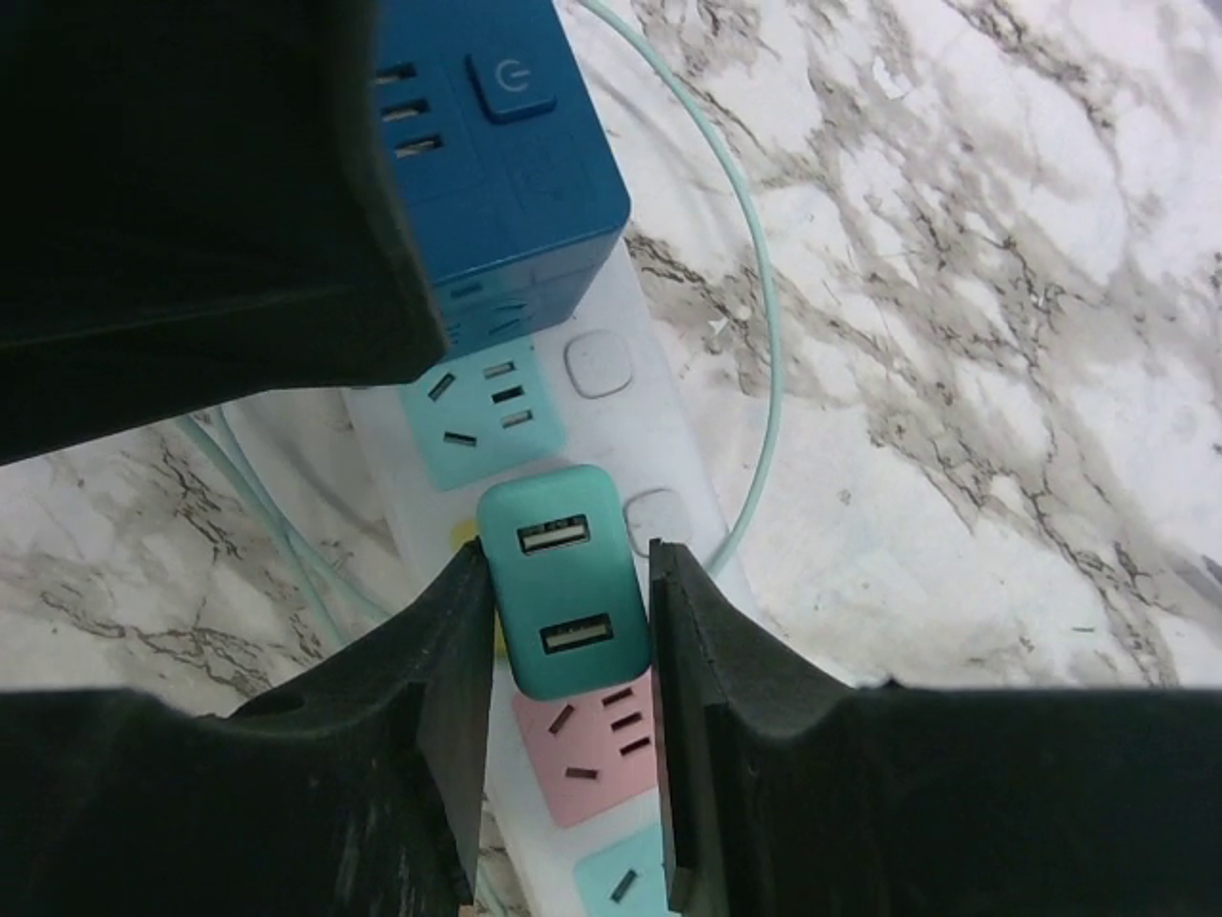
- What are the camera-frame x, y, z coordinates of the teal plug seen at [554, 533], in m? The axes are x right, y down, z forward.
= (-0.011, 0.012, 0.132)
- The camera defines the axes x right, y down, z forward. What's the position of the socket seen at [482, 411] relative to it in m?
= (-0.032, -0.013, 0.180)
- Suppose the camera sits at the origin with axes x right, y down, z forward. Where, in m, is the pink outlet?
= (-0.007, 0.067, 0.182)
